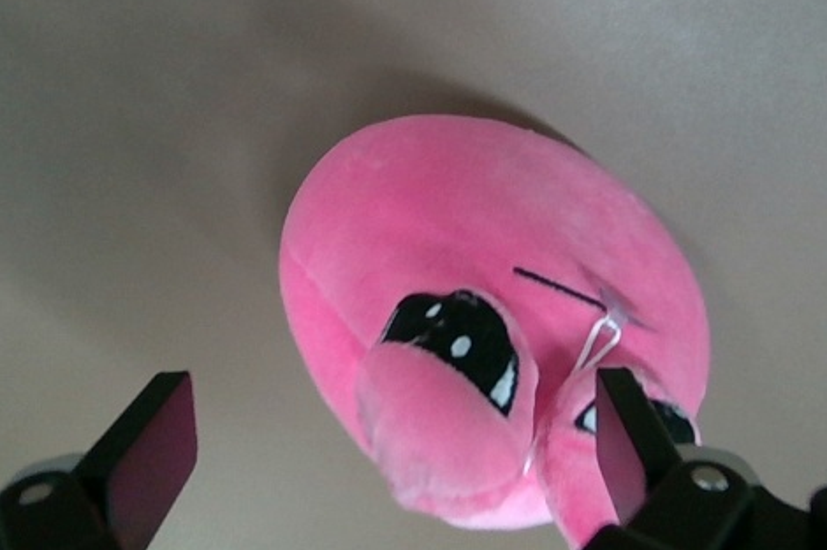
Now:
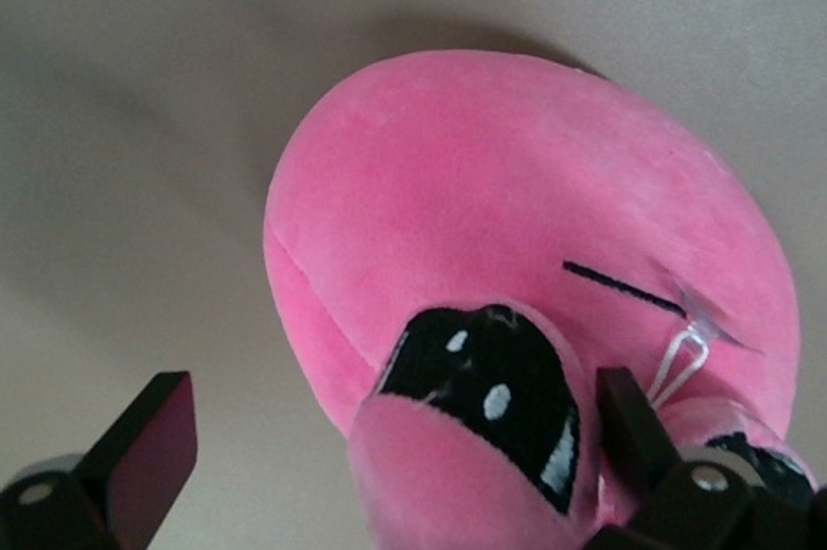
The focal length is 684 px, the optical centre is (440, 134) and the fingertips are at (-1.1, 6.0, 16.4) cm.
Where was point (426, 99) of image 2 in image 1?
[413, 149]
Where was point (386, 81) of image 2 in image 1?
[381, 137]
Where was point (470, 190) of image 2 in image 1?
[444, 215]
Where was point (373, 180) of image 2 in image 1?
[371, 209]
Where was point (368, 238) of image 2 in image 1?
[367, 252]
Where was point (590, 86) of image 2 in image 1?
[539, 143]
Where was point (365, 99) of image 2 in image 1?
[365, 150]
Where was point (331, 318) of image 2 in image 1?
[337, 315]
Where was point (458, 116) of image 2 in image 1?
[437, 162]
